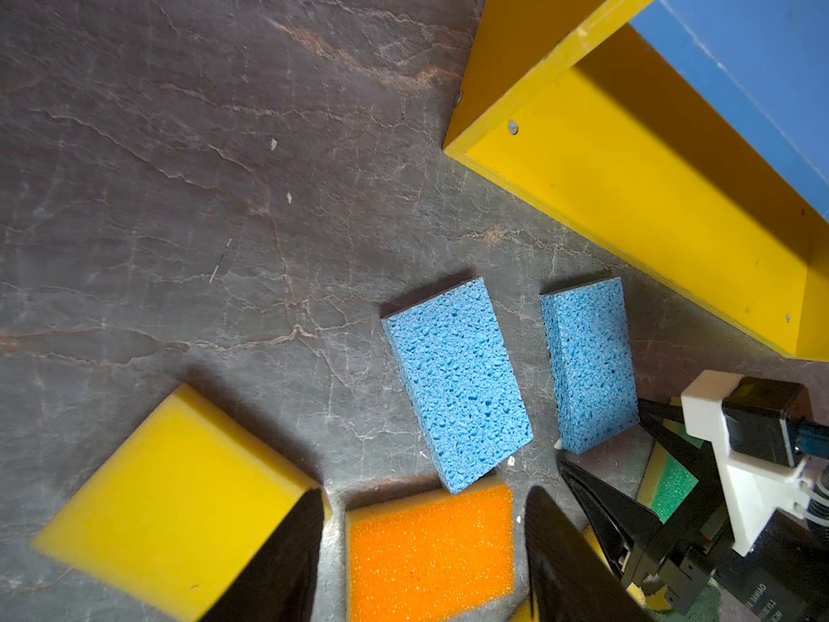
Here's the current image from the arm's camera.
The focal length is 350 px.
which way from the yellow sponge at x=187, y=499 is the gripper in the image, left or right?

Right.

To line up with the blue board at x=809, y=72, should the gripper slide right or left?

Right.

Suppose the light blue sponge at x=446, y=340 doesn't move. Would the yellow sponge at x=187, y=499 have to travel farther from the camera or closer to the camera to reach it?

Farther.

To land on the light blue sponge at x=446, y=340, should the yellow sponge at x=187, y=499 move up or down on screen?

Up.

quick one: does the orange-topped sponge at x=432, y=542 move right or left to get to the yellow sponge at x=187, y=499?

Left.

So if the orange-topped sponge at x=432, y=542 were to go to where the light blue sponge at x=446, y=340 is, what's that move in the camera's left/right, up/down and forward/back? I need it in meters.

Right: 0.01 m, up: 0.12 m and forward: 0.01 m.

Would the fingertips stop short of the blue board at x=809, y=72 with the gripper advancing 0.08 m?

Yes.

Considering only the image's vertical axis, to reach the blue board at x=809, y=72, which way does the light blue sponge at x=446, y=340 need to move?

Up.

